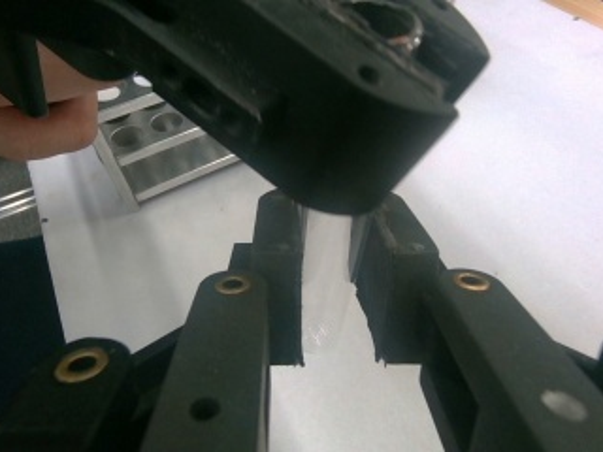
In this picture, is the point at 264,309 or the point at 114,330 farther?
the point at 114,330

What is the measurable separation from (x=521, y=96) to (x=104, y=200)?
31.3 centimetres

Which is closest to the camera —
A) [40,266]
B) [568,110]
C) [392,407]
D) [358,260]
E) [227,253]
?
[358,260]

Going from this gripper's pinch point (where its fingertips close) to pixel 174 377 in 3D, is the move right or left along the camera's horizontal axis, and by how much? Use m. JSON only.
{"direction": "left", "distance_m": 0.024}

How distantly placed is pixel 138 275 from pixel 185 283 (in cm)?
2.7

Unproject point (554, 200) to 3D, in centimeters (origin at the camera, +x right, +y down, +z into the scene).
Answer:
(15.6, -1.6, 25.2)

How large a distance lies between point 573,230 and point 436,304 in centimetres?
21.3

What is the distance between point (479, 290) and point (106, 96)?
20.2cm

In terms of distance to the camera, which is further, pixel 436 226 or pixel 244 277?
pixel 436 226

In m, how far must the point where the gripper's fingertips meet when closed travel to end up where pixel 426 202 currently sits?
0.158

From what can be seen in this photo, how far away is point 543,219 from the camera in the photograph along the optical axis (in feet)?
0.798

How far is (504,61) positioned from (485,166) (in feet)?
0.453

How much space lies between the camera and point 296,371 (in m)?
0.190

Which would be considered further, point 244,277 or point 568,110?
point 568,110

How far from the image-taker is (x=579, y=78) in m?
0.332

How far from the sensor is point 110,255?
233mm

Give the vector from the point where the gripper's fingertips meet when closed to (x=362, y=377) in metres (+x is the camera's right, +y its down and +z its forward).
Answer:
(0.020, 0.063, 0.075)

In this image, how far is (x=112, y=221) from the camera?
248 millimetres

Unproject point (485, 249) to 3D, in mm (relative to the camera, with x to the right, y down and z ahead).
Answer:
(103, 13, 231)

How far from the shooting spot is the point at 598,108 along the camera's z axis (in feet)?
1.009

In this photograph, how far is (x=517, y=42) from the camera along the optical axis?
370mm

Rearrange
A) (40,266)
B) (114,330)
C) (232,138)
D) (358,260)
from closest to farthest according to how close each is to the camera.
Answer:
(232,138) → (358,260) → (114,330) → (40,266)

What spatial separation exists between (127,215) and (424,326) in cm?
21.8

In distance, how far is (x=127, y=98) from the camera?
204mm

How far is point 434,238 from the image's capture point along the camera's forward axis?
236 mm

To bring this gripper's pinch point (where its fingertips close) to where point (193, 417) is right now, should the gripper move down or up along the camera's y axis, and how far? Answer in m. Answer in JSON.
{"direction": "down", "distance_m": 0.016}

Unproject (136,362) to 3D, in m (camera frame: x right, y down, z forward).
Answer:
(-0.026, 0.022, 0.065)
